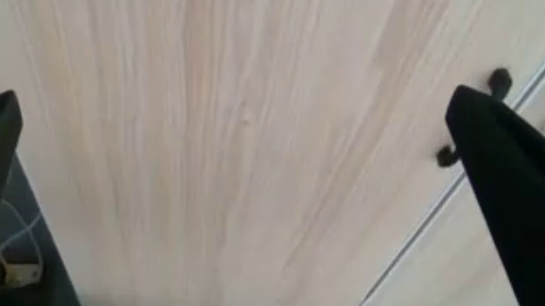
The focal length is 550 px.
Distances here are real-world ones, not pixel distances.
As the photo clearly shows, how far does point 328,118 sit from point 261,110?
6.9 cm

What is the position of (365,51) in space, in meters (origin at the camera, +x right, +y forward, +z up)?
(0.075, 0.466, 0.084)

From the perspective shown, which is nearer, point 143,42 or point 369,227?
point 143,42

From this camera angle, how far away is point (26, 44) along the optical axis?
0.405m

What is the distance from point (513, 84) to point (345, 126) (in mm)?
157

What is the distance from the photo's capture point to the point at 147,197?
64.5cm

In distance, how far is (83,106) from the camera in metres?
0.482

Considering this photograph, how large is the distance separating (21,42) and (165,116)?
0.493ft

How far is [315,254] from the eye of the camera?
847 millimetres

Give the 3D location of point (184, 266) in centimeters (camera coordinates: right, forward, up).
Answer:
(-13.8, 84.3, -17.4)

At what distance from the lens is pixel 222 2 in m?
0.395

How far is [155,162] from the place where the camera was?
57.5cm

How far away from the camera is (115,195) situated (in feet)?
2.083

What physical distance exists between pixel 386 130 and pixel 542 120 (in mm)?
158

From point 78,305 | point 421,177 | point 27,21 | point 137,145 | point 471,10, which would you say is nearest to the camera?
point 27,21

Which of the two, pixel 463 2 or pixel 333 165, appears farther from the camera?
pixel 333 165

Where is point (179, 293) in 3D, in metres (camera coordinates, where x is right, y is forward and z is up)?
(-0.162, 0.938, -0.239)

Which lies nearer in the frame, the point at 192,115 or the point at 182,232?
the point at 192,115

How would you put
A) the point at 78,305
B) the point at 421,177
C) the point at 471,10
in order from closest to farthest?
the point at 471,10 < the point at 421,177 < the point at 78,305

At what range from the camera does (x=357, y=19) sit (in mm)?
433

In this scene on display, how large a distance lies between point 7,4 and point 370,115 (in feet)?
1.122

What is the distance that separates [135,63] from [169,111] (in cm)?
7.5

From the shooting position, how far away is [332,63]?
472 millimetres
